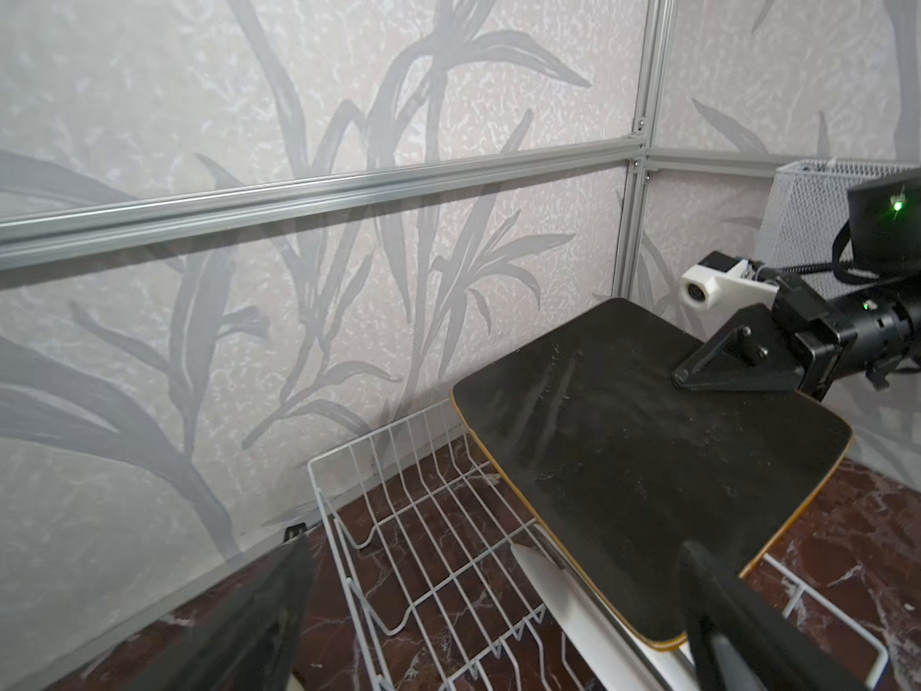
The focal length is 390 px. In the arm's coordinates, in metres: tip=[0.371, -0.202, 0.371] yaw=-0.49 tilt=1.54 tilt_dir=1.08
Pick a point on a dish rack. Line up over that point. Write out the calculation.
Dish rack: at (446, 606)
Where the gripper would land: below the picture
Gap right in the picture ≈ -0.060 m
Gap up in the picture ≈ 0.195 m
Picture right, in the arm's axes = (cos(yaw), sin(yaw)) = (cos(-0.49), sin(-0.49)) = (0.882, -0.471)
Picture up, in the arm's axes = (-sin(yaw), cos(yaw)) = (0.471, 0.882)
Move = gap right × picture right + gap up × picture up = -0.060 × (0.882, -0.471) + 0.195 × (0.471, 0.882) = (0.039, 0.200) m
New position = tip + move = (0.371, -0.202) + (0.039, 0.200) = (0.410, -0.002) m
Length of the move = √(0.039² + 0.200²) = 0.204 m
Lined up before the move (within 0.02 m)? 0.204 ≥ 0.02, so no
